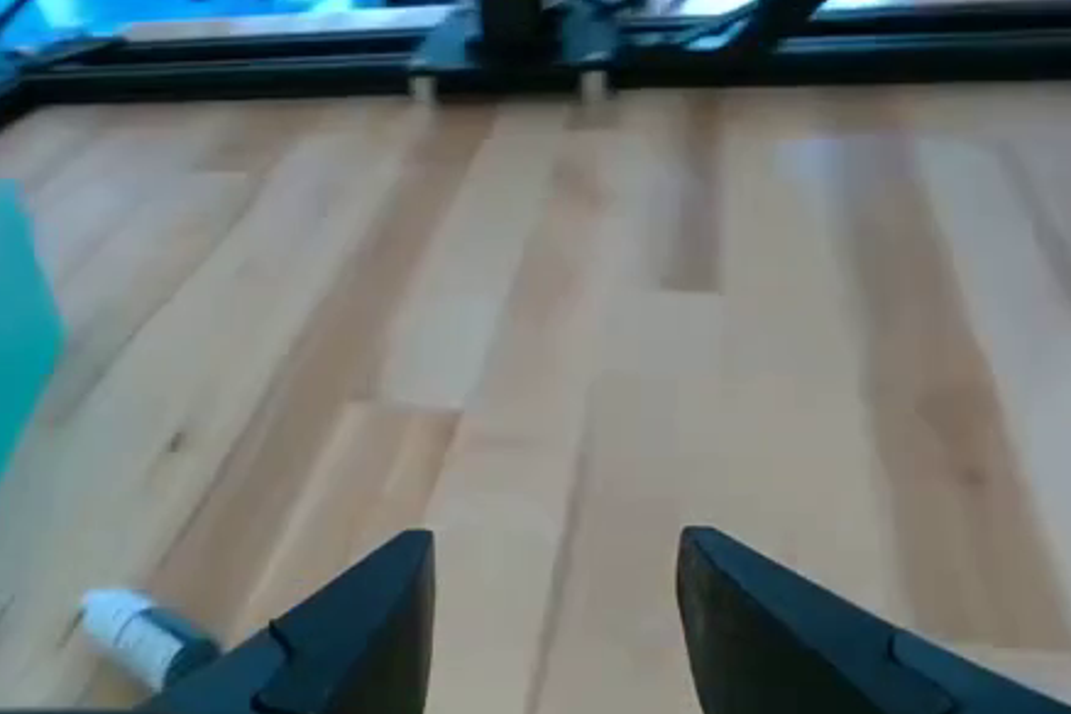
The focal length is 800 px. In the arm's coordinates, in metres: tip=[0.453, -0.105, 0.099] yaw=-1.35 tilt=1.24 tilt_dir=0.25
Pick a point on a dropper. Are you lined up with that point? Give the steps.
Dropper: at (138, 629)
Where the gripper would land if lowered vertically: below the picture
Gap right in the picture ≈ -0.109 m
Gap up in the picture ≈ 0.055 m
Picture right, in the arm's axes = (cos(yaw), sin(yaw)) = (cos(-1.35), sin(-1.35)) = (0.219, -0.976)
Picture up, in the arm's axes = (-sin(yaw), cos(yaw)) = (0.976, 0.219)
Move = gap right · picture right + gap up · picture up = -0.109 · (0.219, -0.976) + 0.055 · (0.976, 0.219) = (0.030, 0.118) m
Target = tip + move = (0.453, -0.105) + (0.030, 0.118) = (0.483, 0.013) m
Distance to move = √(0.030² + 0.118²) = 0.122 m
Lined up (within 0.02 m)? 0.122 ≥ 0.02, so no
